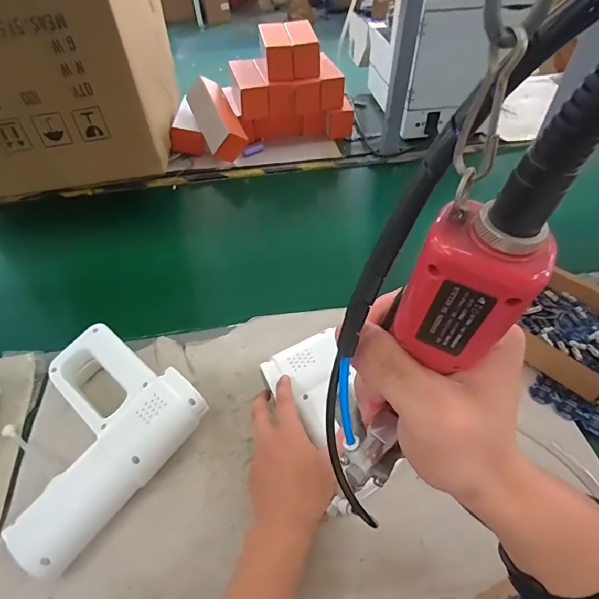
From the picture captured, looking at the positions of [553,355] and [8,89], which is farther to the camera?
[8,89]

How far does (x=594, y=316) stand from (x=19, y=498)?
2.397 ft

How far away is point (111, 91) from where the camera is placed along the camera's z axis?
2.203ft

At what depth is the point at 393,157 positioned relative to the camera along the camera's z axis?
2.938 ft

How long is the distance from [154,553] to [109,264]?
62.2 centimetres

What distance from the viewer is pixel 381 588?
1.270 feet

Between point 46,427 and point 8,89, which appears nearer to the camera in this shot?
point 46,427

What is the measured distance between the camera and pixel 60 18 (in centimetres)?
60.1

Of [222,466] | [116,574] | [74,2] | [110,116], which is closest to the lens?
[116,574]

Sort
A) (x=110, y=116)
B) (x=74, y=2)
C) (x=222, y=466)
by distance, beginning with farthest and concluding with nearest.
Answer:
(x=110, y=116)
(x=74, y=2)
(x=222, y=466)

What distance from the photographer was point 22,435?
47.3 cm

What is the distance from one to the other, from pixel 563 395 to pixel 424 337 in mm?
447

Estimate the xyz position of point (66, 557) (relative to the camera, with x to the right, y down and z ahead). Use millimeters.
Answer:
(-213, 237, 373)

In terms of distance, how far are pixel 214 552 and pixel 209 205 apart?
0.694 m

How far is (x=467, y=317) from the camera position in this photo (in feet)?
0.476

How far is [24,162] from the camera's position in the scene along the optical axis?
0.727 meters

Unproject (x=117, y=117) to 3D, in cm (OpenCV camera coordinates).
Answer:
(-31.2, -31.2, 69.8)

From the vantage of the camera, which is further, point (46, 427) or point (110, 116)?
point (110, 116)

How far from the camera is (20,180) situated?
75.8 centimetres

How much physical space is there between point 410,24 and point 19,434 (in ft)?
2.875

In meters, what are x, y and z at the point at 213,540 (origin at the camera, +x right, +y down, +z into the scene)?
(-0.086, 0.240, 0.405)

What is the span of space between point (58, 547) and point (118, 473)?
0.075m

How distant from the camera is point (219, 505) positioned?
1.399ft
